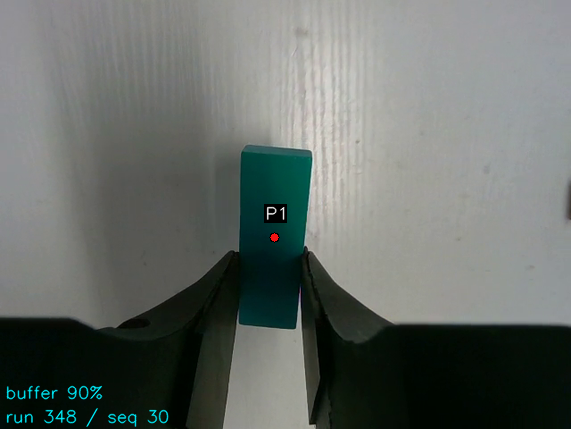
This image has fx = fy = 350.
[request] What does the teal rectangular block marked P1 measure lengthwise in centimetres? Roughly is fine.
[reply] 7 centimeters
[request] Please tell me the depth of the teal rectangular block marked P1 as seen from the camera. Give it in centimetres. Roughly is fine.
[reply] 13 centimeters
